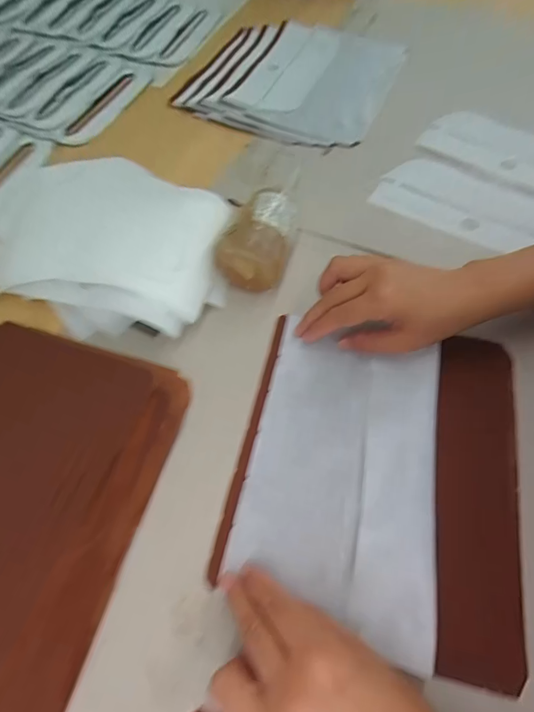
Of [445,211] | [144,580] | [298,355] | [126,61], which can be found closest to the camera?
[144,580]

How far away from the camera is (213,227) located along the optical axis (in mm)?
372

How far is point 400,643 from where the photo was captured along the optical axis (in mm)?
243

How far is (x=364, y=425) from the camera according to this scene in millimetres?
318

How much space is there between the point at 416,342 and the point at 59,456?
0.291 meters

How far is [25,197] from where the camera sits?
1.457ft

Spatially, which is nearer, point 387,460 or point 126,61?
point 387,460

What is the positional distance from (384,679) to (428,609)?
0.058 meters

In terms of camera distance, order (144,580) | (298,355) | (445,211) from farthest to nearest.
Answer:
(445,211) > (298,355) > (144,580)

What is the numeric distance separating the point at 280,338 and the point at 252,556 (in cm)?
18.3

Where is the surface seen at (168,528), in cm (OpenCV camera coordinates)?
(-7.4, 13.0, 30.0)

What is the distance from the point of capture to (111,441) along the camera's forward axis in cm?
30.4

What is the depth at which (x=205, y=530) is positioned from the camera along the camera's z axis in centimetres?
30.5

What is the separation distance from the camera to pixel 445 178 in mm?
444

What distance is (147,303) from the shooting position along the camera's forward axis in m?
0.341

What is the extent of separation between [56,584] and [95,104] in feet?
1.947

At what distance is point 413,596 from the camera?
25.4cm

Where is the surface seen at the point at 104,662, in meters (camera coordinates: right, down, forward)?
(-0.103, 0.195, 0.253)

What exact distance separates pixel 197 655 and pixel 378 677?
122mm

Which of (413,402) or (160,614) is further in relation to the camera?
(413,402)

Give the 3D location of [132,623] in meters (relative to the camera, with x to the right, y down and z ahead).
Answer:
(-0.090, 0.179, 0.266)

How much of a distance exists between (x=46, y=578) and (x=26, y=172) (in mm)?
435
